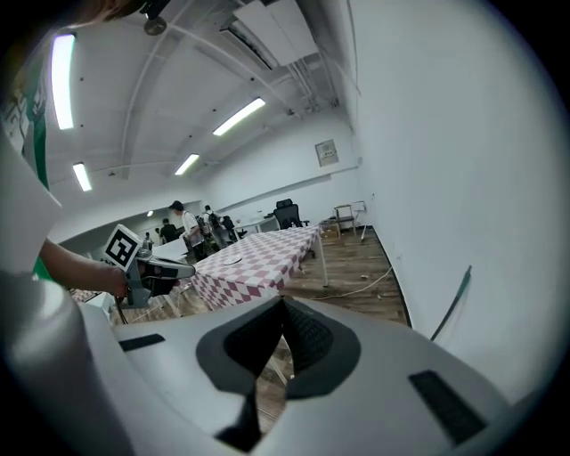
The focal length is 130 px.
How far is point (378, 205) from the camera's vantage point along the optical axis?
163.8cm

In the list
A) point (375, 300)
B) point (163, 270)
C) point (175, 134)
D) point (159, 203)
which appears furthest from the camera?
point (159, 203)

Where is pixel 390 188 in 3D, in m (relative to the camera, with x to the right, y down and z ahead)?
(0.975, -0.383, 1.031)

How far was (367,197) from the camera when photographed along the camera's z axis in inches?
96.64

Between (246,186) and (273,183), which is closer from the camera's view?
(273,183)

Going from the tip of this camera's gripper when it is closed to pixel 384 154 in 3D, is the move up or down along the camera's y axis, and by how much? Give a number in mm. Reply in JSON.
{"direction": "up", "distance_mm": 730}

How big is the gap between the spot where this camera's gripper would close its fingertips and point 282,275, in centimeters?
59.6

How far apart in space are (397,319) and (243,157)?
456.1 centimetres

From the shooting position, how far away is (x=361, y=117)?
4.126ft

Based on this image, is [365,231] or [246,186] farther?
[246,186]

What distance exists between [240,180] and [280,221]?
7.482ft

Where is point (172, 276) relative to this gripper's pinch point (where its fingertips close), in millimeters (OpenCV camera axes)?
(-224, 43, 115)

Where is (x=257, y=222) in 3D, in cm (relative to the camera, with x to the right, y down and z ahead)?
(-67.1, -18.6, 329.5)

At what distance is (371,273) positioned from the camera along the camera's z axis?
1411 mm

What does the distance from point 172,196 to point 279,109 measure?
442.0cm

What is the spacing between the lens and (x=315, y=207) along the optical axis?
3.239m

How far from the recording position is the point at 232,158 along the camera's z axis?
379.9 centimetres

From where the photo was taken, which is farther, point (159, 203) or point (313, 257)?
point (159, 203)

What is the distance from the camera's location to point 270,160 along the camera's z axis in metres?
3.325

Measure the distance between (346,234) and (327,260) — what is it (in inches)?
40.74

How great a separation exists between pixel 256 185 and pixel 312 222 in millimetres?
1872

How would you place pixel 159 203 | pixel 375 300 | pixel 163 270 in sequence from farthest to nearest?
pixel 159 203, pixel 375 300, pixel 163 270

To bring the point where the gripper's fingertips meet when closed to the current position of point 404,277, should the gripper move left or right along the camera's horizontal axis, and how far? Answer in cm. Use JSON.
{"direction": "right", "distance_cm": 102.0}

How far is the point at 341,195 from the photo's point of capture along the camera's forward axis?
9.485 feet

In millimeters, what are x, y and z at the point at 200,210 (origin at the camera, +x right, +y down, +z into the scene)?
(-3405, -775, 4928)

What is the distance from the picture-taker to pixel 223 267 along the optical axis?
0.901 metres

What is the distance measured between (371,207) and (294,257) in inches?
86.12
